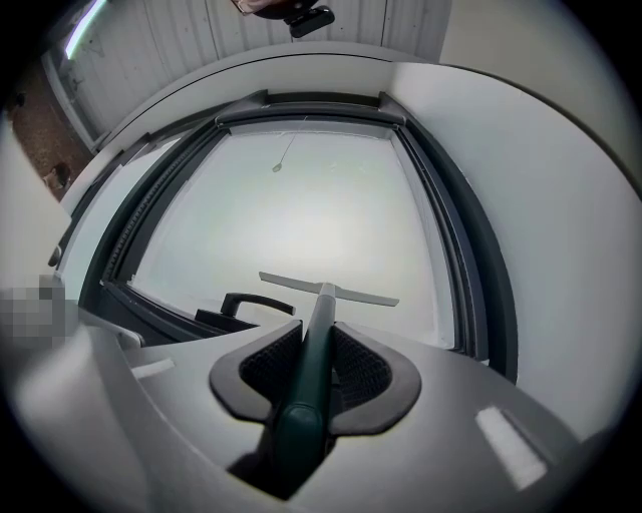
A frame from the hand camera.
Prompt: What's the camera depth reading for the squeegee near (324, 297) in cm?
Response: 15 cm

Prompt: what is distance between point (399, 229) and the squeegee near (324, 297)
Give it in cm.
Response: 27 cm

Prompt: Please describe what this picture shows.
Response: A fisheye view shows a gripper holding a dark green-handled tool with a thin, wide blade against a pale, dark-framed panel that resembles a vehicle window.

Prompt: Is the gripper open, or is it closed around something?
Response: Closed around a dark green handle.

